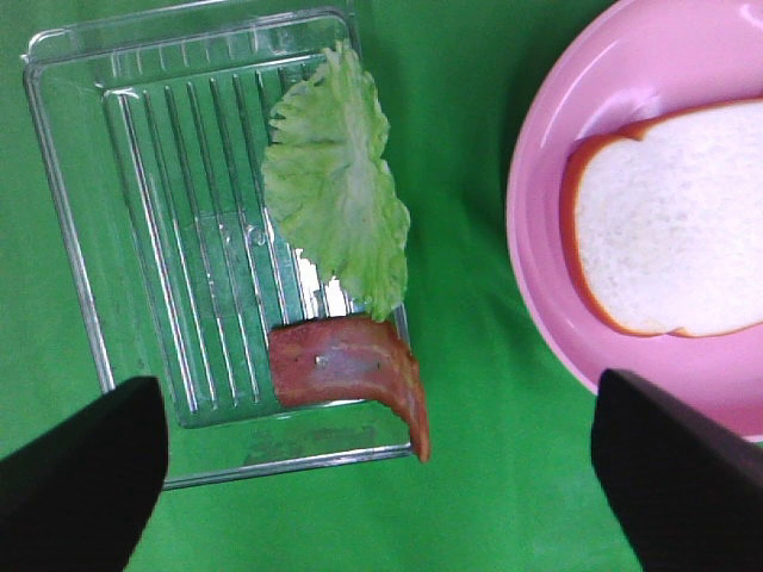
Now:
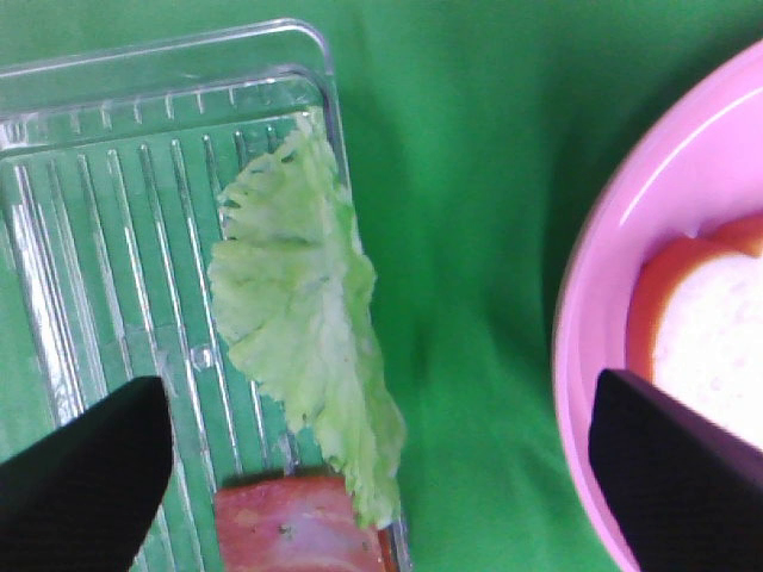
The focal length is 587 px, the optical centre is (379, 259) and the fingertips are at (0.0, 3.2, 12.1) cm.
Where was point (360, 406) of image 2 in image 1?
[375, 250]
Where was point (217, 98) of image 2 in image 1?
[267, 36]
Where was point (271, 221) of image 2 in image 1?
[307, 128]
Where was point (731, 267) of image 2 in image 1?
[624, 148]
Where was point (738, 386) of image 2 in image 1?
[632, 231]
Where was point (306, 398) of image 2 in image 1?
[334, 258]
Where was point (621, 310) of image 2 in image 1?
[555, 191]
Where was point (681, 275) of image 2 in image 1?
[591, 155]
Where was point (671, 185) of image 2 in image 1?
[581, 102]
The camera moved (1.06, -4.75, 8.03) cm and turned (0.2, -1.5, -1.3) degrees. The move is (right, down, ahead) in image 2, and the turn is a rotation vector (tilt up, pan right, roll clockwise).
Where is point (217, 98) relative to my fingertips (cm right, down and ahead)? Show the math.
Match in image 1: (267, 36)
Lens distortion: small
With the camera's turn undone = (267, 36) rotated by (-0.2, 1.5, 1.3) degrees = (288, 37)
Shift in x = 288 - 217 = 71 px
Pixels from centre = 288 - 379 = -91 px
Depth = (focal length · move right - pixels from centre · move ahead) / shift = (587 · 1.06 - (-91) · 8.03) / 71 = (622.22 - (-730.73)) / 71 = 1352.95 / 71 = 19.1 cm
Right of the camera = (x - centre x) · depth / focal length = (217 - 379) · 19.1 / 587 = -5.3 cm
Down from the camera = (y - centre y) · depth / focal length = (98 - 259) · 19.1 / 587 = -5.2 cm
Offset = (right, down, depth) - fingertips = (-5.3, -5.2, 19.1) - (0.0, 3.2, 12.1) = (-5.3, -8.4, 7.0) cm
Between the fingers? no
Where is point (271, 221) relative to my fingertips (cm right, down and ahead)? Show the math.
Match in image 1: (307, 128)
Lens distortion: small
With the camera's turn undone = (307, 128) rotated by (-0.2, 1.5, 1.3) degrees = (326, 129)
Shift in y = 129 - 221 = -92 px
Pixels from centre = 129 - 259 = -130 px
Depth = (focal length · move down - pixels from centre · move ahead) / shift = (587 · (-4.75) - (-130) · 8.03) / (-92) = (-2788.25 - (-1043.9)) / (-92) = -1744.35 / (-92) = 19.0 cm
Right of the camera = (x - centre x) · depth / focal length = (271 - 379) · 19.0 / 587 = -3.5 cm
Down from the camera = (y - centre y) · depth / focal length = (221 - 259) · 19.0 / 587 = -1.2 cm
Offset = (right, down, depth) - fingertips = (-3.5, -1.2, 19.0) - (0.0, 3.2, 12.1) = (-3.5, -4.4, 6.9) cm
Between the fingers? no
